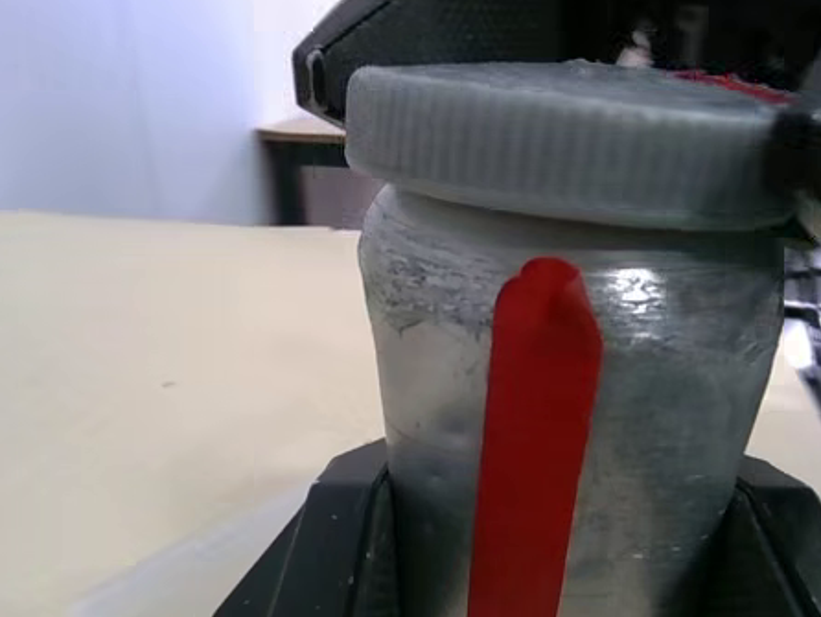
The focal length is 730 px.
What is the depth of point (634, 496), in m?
0.070
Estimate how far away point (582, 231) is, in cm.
6.3
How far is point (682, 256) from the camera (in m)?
0.063
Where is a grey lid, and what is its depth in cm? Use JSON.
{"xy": [577, 139], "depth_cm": 5.8}
